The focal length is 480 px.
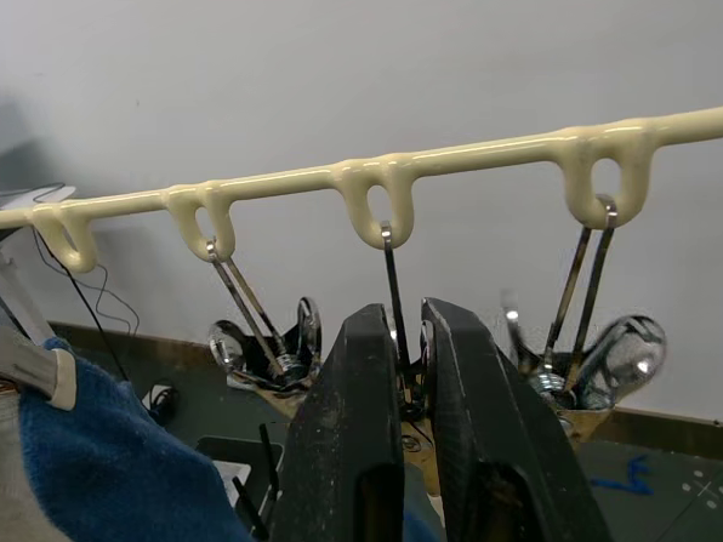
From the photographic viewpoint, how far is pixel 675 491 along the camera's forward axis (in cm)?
89.8

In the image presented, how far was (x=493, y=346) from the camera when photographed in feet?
0.259

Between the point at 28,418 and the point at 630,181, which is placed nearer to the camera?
the point at 630,181

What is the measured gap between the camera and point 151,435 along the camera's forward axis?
0.740 feet

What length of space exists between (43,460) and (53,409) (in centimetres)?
2.0

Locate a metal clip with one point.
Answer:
[396,304]

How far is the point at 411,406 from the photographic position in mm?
95

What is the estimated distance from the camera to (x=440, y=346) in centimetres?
8.5

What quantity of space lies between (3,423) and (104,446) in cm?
3.9

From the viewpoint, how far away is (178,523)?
21.7cm

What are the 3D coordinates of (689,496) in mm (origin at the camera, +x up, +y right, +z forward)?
(-427, 621, 886)

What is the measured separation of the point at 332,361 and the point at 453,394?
0.064 feet

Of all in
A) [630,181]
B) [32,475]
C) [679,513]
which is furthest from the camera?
[679,513]

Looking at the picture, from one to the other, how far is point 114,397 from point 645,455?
107.4 centimetres

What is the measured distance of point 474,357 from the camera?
76 mm

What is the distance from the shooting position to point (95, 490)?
19.2cm

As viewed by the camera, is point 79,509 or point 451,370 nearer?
point 451,370

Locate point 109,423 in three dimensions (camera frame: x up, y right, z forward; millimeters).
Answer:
(-67, -111, 207)
